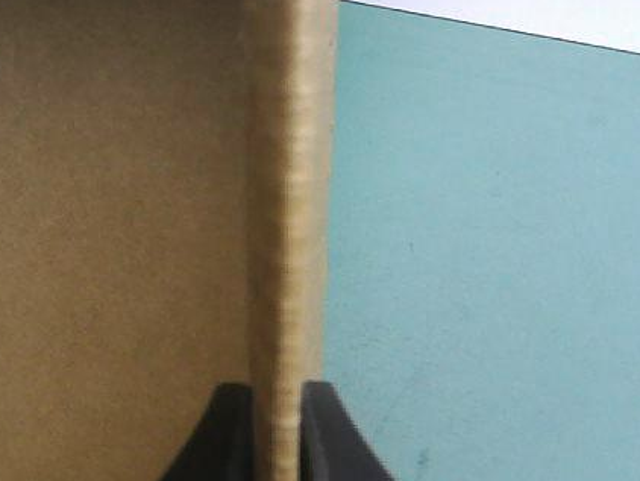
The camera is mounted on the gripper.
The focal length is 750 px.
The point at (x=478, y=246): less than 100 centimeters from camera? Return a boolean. true
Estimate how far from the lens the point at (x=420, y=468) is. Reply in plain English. 46.2 centimeters.
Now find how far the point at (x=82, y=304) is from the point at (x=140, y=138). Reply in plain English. They're about 4.5 centimeters apart.
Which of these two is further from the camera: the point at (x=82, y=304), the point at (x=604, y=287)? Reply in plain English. The point at (x=604, y=287) is farther.
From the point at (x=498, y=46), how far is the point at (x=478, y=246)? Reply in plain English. The distance is about 18.8 centimeters.
